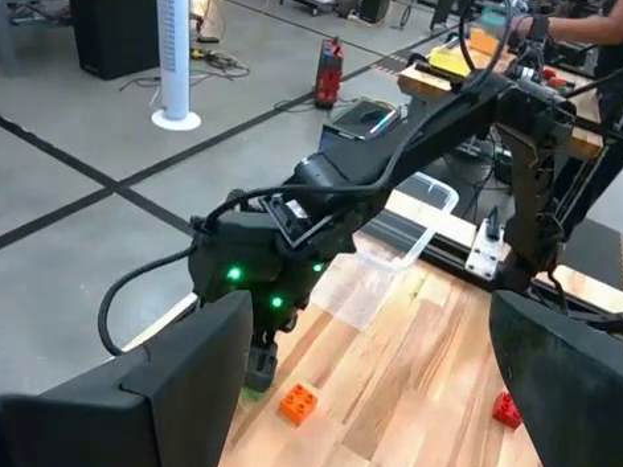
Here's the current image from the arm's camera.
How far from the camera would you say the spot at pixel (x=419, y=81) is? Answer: 163.5 centimeters
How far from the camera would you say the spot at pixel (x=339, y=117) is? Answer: 209.6 centimeters
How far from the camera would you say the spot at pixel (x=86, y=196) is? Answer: 211.7 centimeters
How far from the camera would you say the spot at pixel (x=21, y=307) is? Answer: 157.7 centimeters
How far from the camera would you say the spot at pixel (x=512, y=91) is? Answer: 39.0 centimeters
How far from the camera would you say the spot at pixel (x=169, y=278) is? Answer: 179.4 centimeters
